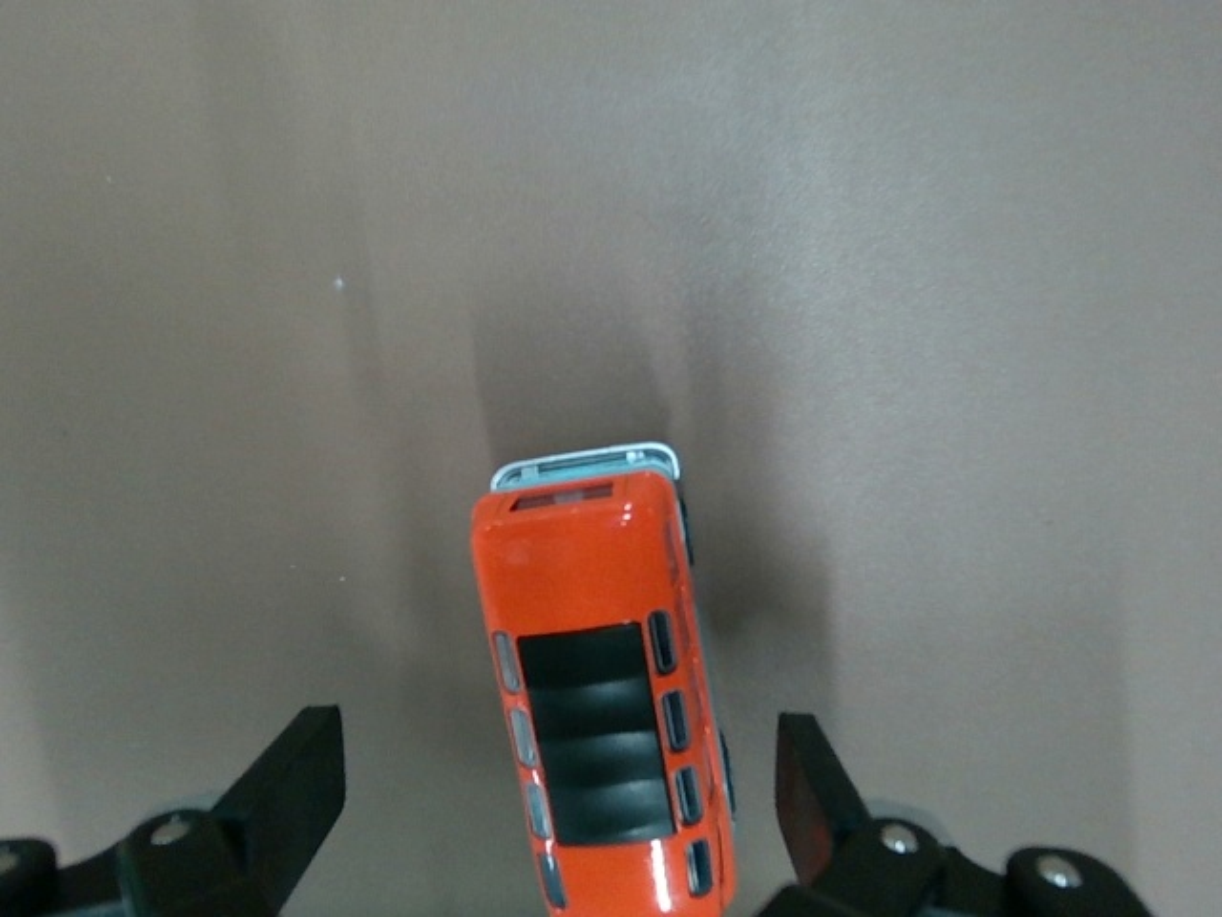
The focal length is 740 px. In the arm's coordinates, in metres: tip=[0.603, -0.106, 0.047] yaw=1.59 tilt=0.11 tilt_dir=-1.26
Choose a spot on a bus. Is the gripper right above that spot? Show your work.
Bus: at (602, 671)
Spot straight below the gripper: (567, 730)
Error right in the picture ≈ 0.008 m
Error up in the picture ≈ 0.017 m
Picture right, in the arm's axes = (cos(yaw), sin(yaw)) = (cos(1.59), sin(1.59)) = (-0.019, 1.000)
Picture up, in the arm's axes = (-sin(yaw), cos(yaw)) = (-1.000, -0.019)
Move = error right × picture right + error up × picture up = 0.008 × (-0.019, 1.000) + 0.017 × (-1.000, -0.019) = (-0.017, 0.008) m
Goal = tip + move = (0.603, -0.106) + (-0.017, 0.008) = (0.586, -0.098) m
Length of the move = √((-0.017)² + 0.008²) = 0.019 m
Lined up (within 0.02 m)? 0.019 < 0.02, so yes
